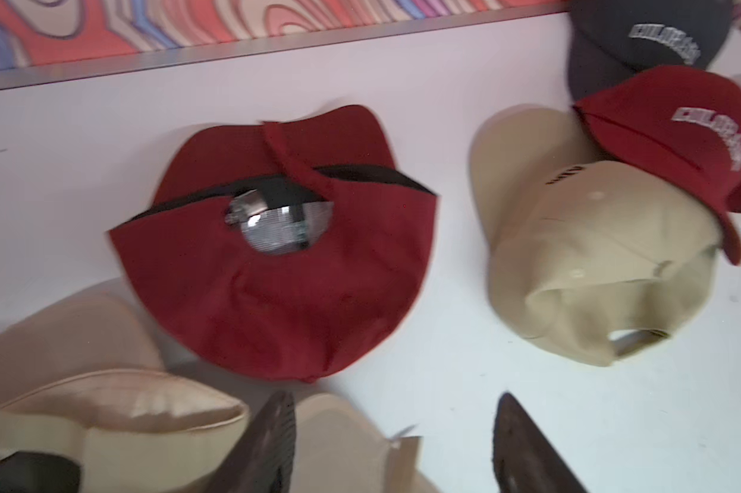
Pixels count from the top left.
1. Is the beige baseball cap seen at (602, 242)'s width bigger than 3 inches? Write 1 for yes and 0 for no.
1
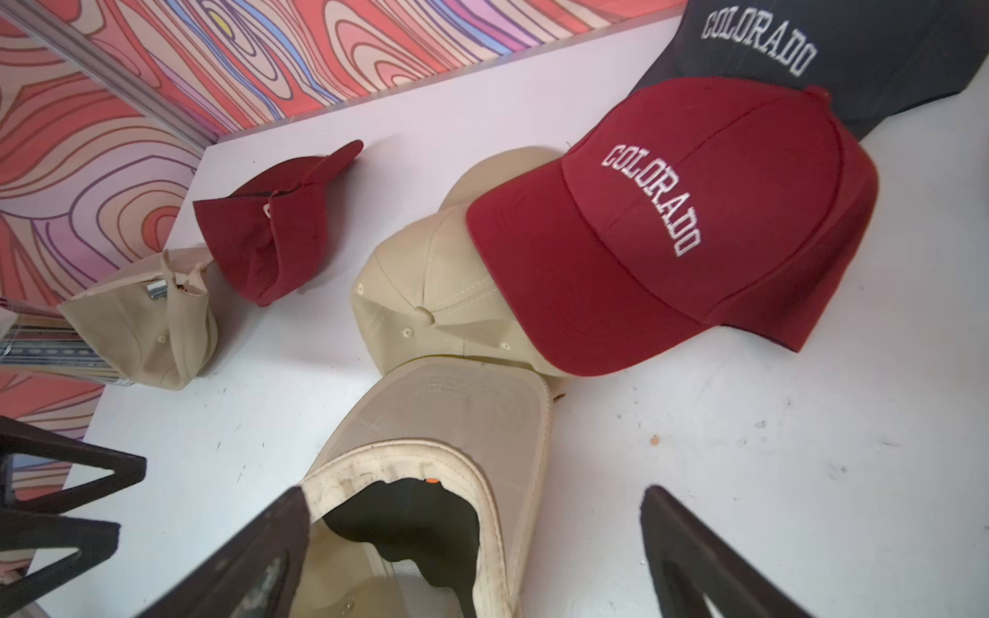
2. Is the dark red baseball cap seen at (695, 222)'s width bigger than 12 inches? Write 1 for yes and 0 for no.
0
